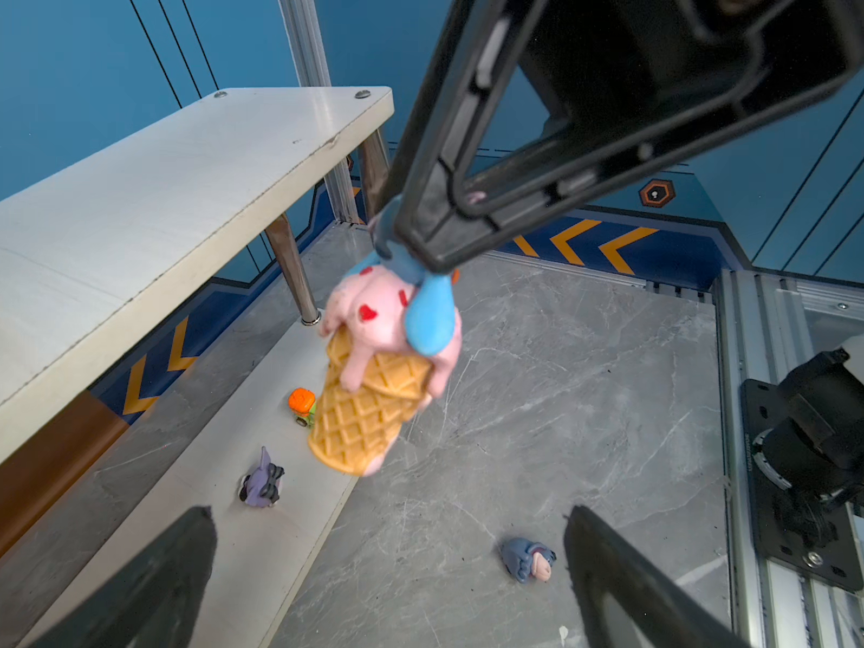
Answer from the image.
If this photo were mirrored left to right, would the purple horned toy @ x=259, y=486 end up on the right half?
yes

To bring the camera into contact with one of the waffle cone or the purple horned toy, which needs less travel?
the waffle cone

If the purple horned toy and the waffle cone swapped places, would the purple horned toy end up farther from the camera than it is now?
no

